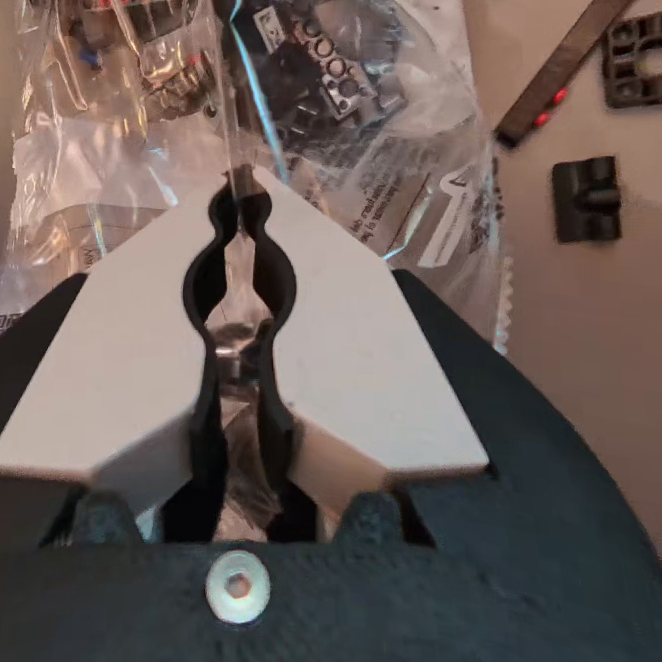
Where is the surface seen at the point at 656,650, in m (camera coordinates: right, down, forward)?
(0.029, 0.028, 0.061)

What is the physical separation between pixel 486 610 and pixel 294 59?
137mm

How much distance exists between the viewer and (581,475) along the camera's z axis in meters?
0.073

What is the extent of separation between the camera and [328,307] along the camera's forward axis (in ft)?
0.293

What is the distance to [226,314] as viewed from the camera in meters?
0.162

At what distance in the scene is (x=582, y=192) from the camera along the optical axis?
0.534 feet

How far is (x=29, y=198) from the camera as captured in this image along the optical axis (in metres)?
0.170

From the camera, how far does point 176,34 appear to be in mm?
148

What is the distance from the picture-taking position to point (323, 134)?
5.69 inches

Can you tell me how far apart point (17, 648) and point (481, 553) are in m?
0.046

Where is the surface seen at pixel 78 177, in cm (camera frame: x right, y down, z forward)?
(-8.9, -5.4, 16.5)

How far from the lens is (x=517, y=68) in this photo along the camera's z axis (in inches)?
6.34

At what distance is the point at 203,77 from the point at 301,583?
0.144 metres

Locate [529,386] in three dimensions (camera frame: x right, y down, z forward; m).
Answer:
(0.027, 0.006, 0.082)

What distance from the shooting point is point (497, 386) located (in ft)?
0.268
